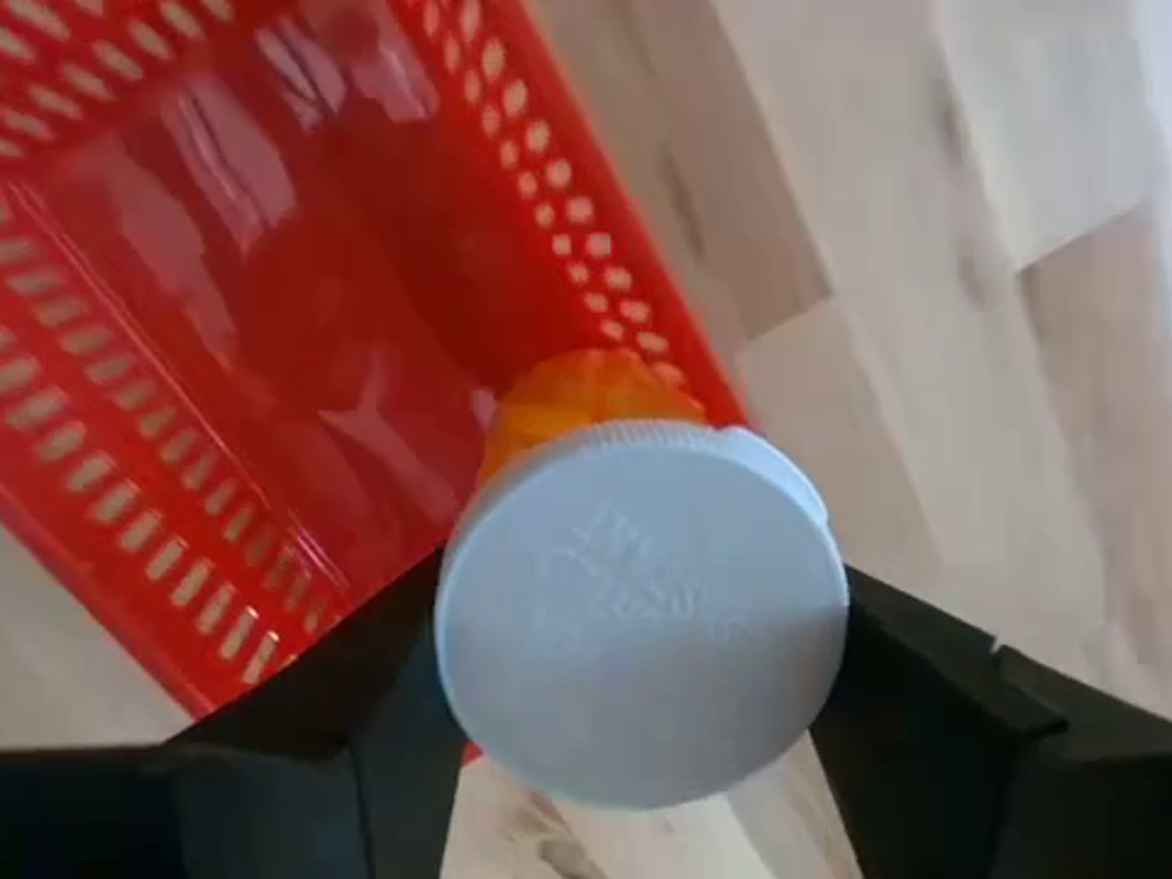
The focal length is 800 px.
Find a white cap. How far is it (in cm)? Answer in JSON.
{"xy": [645, 596], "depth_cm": 8.2}
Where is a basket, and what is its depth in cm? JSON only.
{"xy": [196, 235], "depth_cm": 16.7}
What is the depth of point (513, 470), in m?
0.081
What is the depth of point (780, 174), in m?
0.183
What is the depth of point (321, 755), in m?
0.056
